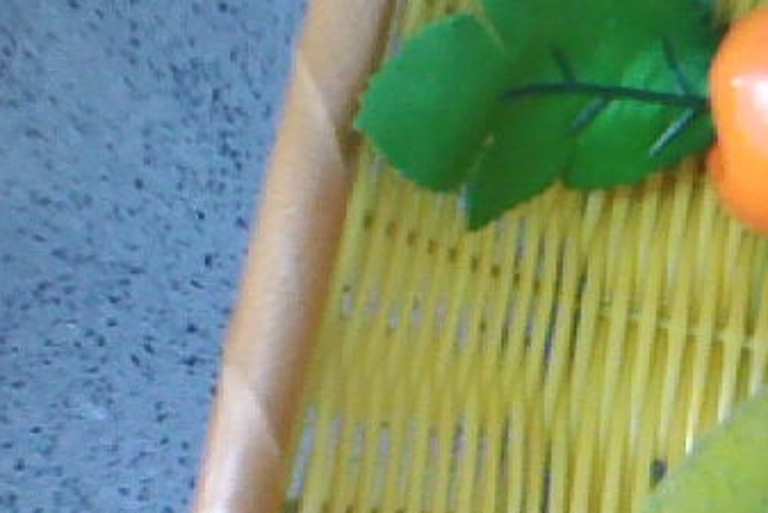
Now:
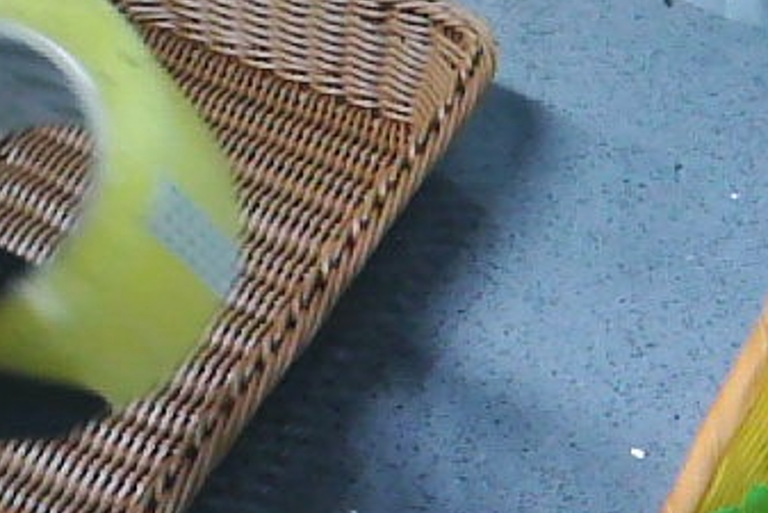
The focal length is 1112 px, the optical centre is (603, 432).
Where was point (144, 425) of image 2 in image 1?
out of view
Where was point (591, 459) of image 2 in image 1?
[260, 27]
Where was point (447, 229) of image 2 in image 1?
out of view
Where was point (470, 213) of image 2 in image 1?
out of view
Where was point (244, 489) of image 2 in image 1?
out of view
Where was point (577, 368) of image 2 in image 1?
out of view
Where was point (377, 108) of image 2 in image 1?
out of view
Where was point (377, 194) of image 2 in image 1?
out of view
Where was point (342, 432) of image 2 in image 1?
out of view
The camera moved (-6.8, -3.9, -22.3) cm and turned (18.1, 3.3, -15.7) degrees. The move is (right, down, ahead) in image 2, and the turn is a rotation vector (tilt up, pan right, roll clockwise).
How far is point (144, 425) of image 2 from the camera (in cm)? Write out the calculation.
In image 1: out of view, so can't triangulate
Estimated depth ≈ 46.3 cm
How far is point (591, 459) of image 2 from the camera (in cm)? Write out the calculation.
In image 1: (260, 27)
Lens distortion: small
Without the rotation = (260, 27) rotated by (-18.1, -3.3, 15.7) degrees = (287, 307)
Disparity in x = 287 - 591 = -304 px
Pixels from centre = 287 - 603 = -316 px
Depth = (focal length · move right - pixels from centre · move ahead) / disparity = (1112 · (-6.8) - (-316) · (-22.3)) / (-304) = (-7561.6 - 7046.8) / (-304) = -14608.4 / (-304) = 48.1 cm
